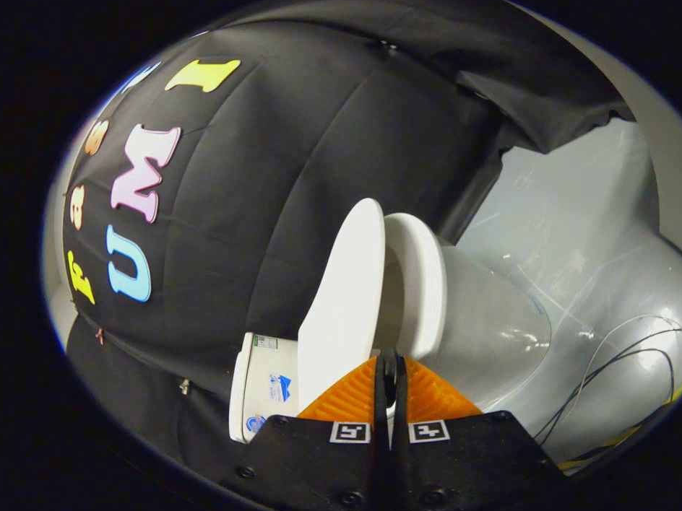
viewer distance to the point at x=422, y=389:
0.090 m
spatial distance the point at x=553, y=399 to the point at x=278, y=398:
0.591 m
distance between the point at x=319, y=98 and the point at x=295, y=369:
0.843 m
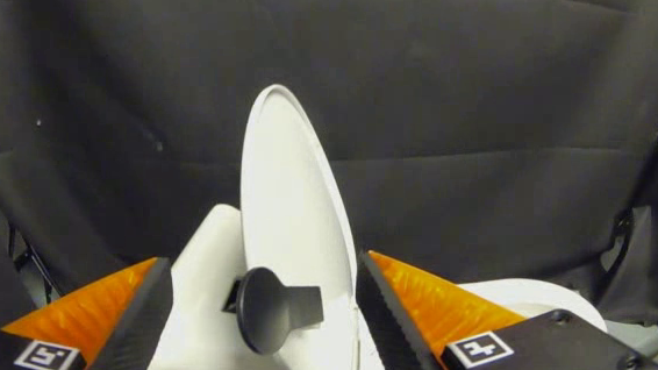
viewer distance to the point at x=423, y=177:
0.793 m
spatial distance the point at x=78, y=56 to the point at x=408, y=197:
0.758 m
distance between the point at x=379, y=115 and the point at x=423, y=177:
0.186 m
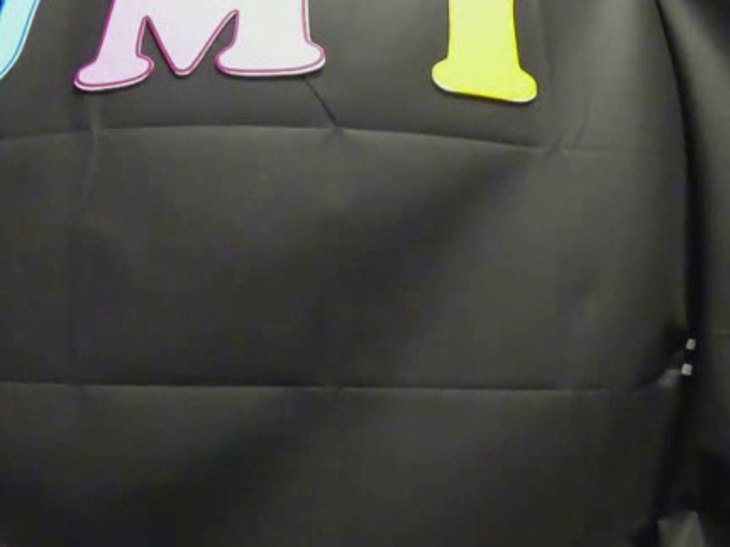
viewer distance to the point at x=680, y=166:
0.778 m
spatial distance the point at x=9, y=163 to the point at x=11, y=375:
0.340 m
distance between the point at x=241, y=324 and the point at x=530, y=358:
0.387 m
